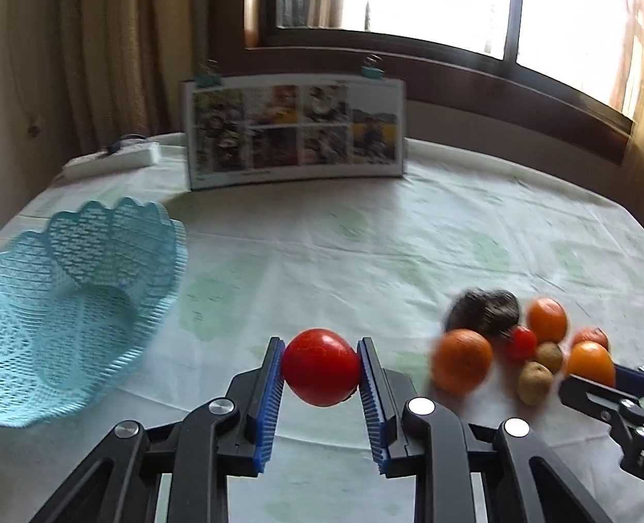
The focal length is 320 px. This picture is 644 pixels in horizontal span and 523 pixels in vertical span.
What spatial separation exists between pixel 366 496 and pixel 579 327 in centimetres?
24.1

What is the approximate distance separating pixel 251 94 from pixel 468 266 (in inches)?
12.38

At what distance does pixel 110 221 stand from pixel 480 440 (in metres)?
0.303

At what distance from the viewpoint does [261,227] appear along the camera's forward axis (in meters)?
0.311

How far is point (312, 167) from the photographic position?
1.295ft

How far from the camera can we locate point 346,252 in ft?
0.931

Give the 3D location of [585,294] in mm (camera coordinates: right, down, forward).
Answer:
(284, 34, 252)

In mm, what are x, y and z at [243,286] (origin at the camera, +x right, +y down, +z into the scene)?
(-62, 20, 244)

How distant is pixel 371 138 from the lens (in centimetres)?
39.7

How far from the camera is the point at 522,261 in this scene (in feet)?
0.951

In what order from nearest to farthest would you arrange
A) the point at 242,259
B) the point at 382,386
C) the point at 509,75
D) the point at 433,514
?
1. the point at 433,514
2. the point at 382,386
3. the point at 242,259
4. the point at 509,75

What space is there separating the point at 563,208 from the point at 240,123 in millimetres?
513

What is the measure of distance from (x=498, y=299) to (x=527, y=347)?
0.047 m

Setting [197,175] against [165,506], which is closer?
[165,506]

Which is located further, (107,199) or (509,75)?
(509,75)

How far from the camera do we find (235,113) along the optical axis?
34.9 cm

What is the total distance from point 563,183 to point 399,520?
61.8 centimetres

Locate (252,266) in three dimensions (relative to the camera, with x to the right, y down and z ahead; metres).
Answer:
(-0.059, 0.004, 0.264)

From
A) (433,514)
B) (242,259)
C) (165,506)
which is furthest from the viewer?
(242,259)

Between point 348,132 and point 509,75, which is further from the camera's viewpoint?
point 509,75

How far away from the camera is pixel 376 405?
8.1 cm

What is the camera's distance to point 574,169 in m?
0.683

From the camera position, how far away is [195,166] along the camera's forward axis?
0.360 metres
